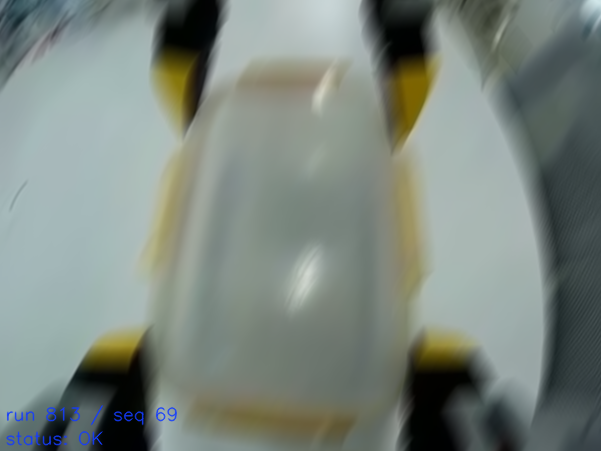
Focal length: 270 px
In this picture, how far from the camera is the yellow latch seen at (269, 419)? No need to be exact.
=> 90 mm
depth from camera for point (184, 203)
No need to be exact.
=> 128 mm
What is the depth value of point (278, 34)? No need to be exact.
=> 271 mm
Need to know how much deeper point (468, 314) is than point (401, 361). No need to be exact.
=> 62 mm
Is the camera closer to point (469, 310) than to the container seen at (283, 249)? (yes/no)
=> no
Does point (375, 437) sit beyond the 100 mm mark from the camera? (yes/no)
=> yes
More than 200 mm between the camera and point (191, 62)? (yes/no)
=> no
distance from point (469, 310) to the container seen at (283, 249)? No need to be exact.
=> 144 mm
